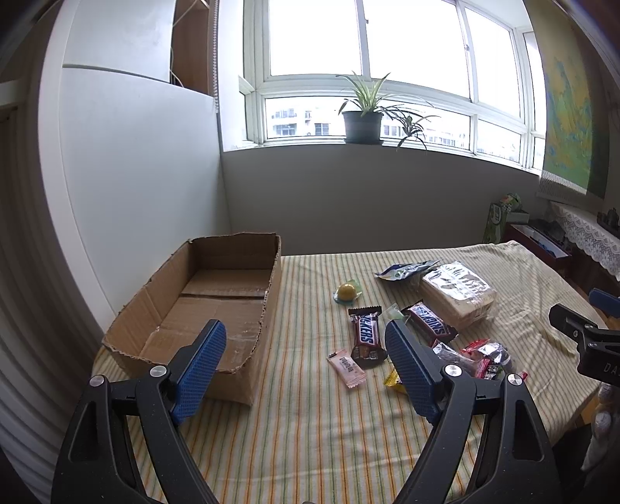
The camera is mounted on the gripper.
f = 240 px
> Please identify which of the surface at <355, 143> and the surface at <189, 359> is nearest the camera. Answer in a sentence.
The closer one is the surface at <189, 359>.
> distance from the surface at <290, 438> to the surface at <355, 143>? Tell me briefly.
Roughly 81.9 cm.
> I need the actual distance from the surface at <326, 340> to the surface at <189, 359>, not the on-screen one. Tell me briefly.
Close to 20.6 cm.
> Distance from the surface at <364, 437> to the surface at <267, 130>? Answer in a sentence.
My estimate is 157.9 cm.
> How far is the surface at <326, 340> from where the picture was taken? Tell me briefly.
Somewhere near 26.3 cm.
